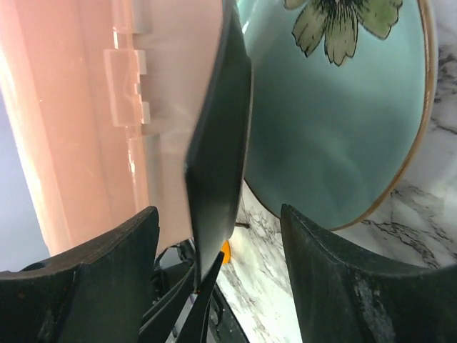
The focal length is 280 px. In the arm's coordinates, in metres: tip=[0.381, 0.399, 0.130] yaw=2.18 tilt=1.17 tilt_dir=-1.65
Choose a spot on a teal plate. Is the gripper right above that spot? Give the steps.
Teal plate: pixel (345, 68)
Where the gripper would land: (231, 207)
Error right in the picture ≈ 0.000 m
Error up in the picture ≈ 0.075 m
Picture right, in the arm's axes = (cos(yaw), sin(yaw)) = (cos(2.18), sin(2.18)) = (-0.572, 0.820)
Picture up, in the arm's axes = (-sin(yaw), cos(yaw)) = (-0.820, -0.572)
Move = error right × picture right + error up × picture up = 0.000 × (-0.572, 0.820) + 0.075 × (-0.820, -0.572) = (-0.061, -0.043) m
Target = tip + move = (0.381, 0.399) + (-0.061, -0.043) = (0.320, 0.356) m
Length of the move = √((-0.061)² + (-0.043)²) = 0.075 m
Lined up (within 0.02 m)? 0.075 ≥ 0.02, so no
